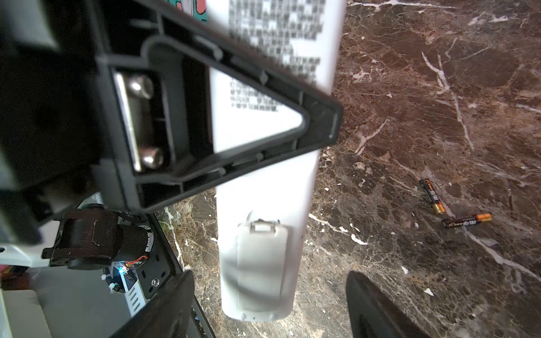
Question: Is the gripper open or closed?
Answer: The gripper looks open, with its dark fingertips spread apart.

Question: left/right distance from the fingertips to the spot at (293, 58)
I need it in centimetres. A rough figure will do. Return JSON. Positive means right.
Answer: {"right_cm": 1}

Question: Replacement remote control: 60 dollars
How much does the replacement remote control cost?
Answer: The replacement remote control costs 60 dollars.

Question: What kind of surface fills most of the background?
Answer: It is a dark brown, marble-patterned surface with pale veins.

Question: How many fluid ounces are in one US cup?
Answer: 8 fluid ounces

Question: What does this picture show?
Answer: A white remote-like device lies face down in front of a black gripper, with two small batteries on a brown marbled surface nearby.

Question: In gripper-forward terms, how far away is the battery cover at (260, 257) from the tips in centimetres? A rough figure will do. Return JSON.
Answer: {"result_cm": 1}

